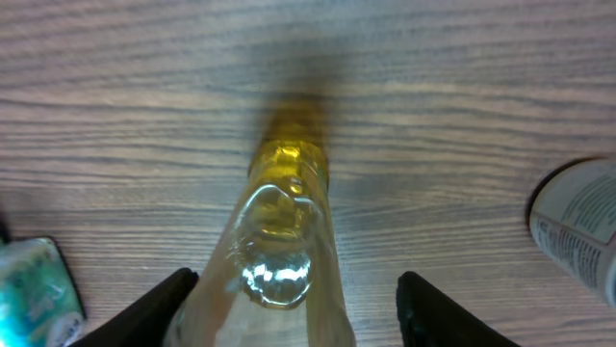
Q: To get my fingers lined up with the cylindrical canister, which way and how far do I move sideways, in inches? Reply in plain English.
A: 5.5 inches right or so.
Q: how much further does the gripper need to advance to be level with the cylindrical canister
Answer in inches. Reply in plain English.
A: Roughly 2.7 inches.
